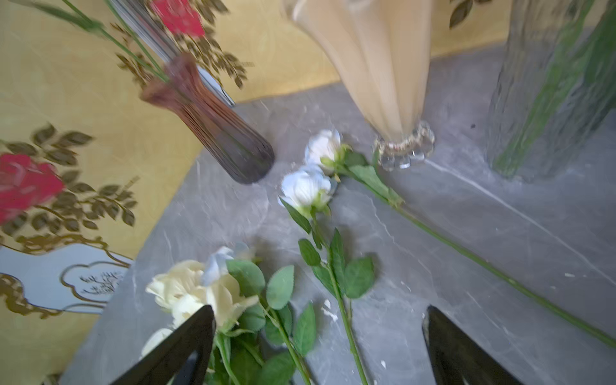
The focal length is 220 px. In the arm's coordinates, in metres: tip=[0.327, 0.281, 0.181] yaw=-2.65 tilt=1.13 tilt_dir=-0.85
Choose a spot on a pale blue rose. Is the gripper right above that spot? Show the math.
Pale blue rose: pixel (304, 188)
Where the gripper would land: (389, 341)
Gap right in the image ≈ -0.075 m
Gap up in the image ≈ 0.167 m
Image right, in the arm's axes = (cos(yaw), sin(yaw)) = (cos(-2.65), sin(-2.65)) = (-0.882, -0.472)
Image up, in the arm's axes = (-sin(yaw), cos(yaw)) = (0.472, -0.882)
Move = gap right × image right + gap up × image up = -0.075 × (-0.882, -0.472) + 0.167 × (0.472, -0.882) = (0.145, -0.112) m
New position = tip + move = (0.327, 0.281) + (0.145, -0.112) = (0.472, 0.169) m
Length of the move = √(0.145² + (-0.112)²) = 0.183 m
Lined up (within 0.02 m)? 0.183 ≥ 0.02, so no
